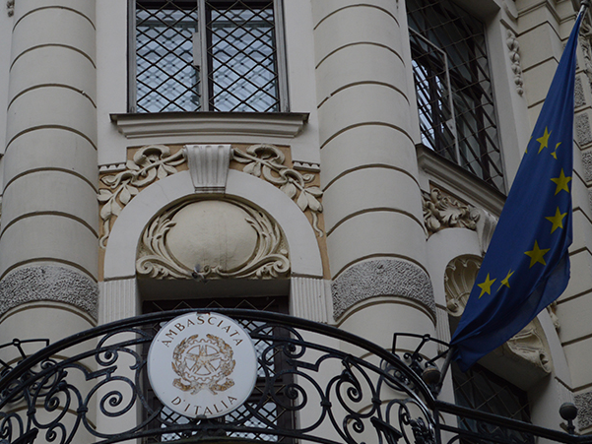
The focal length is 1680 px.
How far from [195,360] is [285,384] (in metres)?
1.04

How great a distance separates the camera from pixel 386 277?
1333cm

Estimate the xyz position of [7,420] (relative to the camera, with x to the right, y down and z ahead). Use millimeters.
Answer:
(-2000, 1380, 11587)

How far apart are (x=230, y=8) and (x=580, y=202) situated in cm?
378

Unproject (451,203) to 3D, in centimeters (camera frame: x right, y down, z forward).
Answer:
(136, -16, 1482)

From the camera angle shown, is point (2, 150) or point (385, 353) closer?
point (385, 353)

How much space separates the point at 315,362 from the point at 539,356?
123 inches

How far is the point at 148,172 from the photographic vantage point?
14.1 metres

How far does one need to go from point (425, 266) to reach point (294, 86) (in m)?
2.15

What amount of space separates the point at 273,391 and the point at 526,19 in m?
6.27

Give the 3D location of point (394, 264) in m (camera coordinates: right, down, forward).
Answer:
(0.78, 0.34, 13.42)

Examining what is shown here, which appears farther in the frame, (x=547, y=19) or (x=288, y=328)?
(x=547, y=19)

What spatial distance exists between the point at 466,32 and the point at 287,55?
8.52 ft

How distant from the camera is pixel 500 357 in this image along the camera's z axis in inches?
573

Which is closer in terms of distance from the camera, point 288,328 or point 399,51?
point 288,328

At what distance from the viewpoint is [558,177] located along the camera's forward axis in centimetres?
1324

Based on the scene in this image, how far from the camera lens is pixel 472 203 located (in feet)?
49.3

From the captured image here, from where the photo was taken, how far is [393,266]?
1340 centimetres

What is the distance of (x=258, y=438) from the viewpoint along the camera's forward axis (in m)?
12.6

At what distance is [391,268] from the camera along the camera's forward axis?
43.9ft

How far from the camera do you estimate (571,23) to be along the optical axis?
17207 mm
